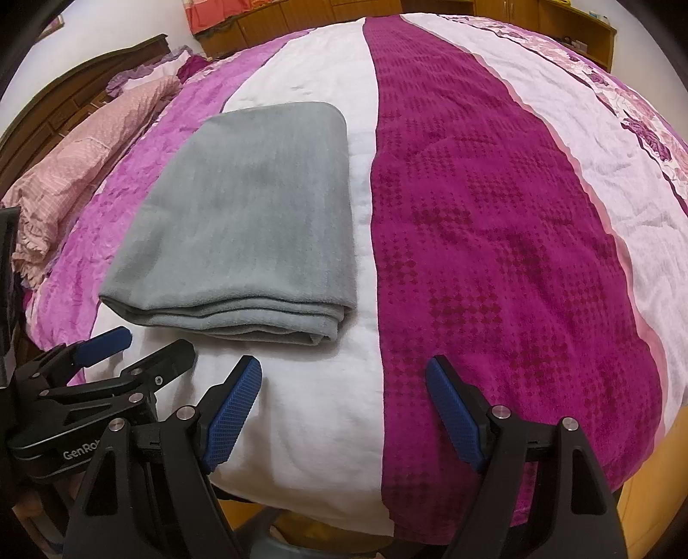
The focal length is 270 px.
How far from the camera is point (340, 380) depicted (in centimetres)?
12.2

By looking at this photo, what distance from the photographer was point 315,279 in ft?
0.40

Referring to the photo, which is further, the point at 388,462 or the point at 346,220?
the point at 346,220

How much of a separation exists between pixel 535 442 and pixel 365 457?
75 mm

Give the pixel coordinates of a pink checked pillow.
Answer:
[72, 176]

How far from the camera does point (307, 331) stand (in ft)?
0.39

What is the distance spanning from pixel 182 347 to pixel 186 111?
2.185ft

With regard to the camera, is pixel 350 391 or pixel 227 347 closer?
pixel 350 391

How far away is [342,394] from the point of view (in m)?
0.12

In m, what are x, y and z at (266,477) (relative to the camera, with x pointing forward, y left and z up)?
(0.108, 0.040, -0.098)

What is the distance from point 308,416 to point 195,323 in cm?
7.9

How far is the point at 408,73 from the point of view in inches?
10.50

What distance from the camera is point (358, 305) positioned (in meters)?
0.14

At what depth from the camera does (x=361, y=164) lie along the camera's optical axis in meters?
0.19

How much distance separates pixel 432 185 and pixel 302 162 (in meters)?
0.09

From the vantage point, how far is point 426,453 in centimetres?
9.9

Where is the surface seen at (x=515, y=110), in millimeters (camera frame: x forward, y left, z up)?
(186, -180, 187)

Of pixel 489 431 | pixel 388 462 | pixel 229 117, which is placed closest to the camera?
pixel 489 431
